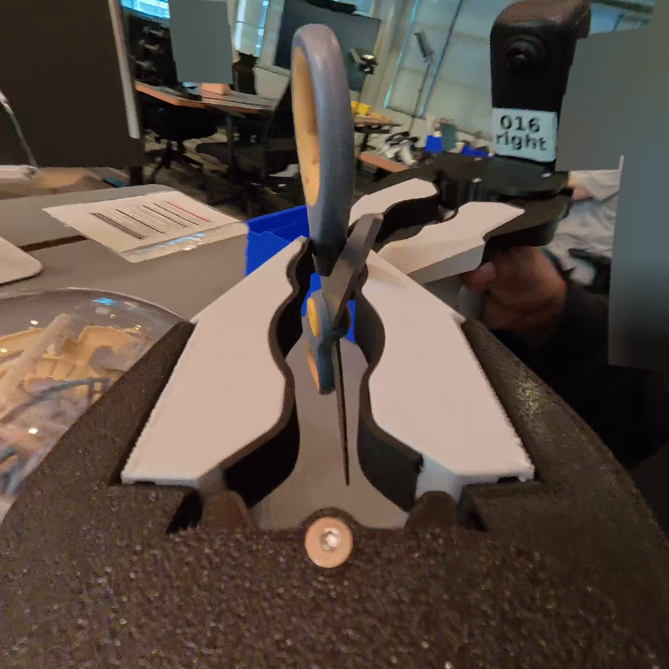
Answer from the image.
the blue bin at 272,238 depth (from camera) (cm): 53.8
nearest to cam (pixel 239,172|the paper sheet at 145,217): paper sheet at 145,217
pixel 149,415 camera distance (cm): 7.5
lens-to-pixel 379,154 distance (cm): 176.4
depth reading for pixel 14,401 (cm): 16.5
